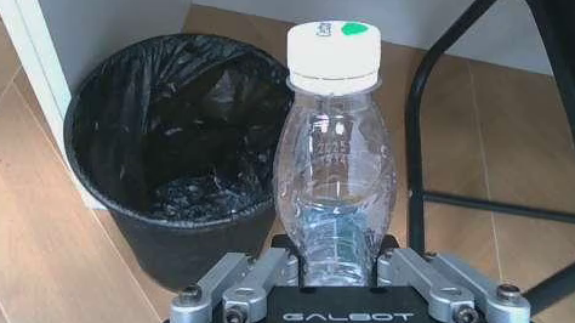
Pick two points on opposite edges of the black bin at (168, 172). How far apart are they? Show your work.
Real span ~ 31.7 cm
Edges: (153, 278), (189, 34)
Span in pixels = sqrt((189 - 153)**2 + (278 - 34)**2) = 247 px
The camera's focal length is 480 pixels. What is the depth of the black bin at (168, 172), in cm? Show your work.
Distance from the camera = focal length * real span / span in pixels = 480 * 31.7 / 247 = 61.6 cm
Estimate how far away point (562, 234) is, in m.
0.81
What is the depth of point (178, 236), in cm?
46.1
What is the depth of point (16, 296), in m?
0.64
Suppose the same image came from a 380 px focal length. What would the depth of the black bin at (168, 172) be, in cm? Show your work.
Distance from the camera = focal length * real span / span in pixels = 380 * 31.7 / 247 = 48.8 cm
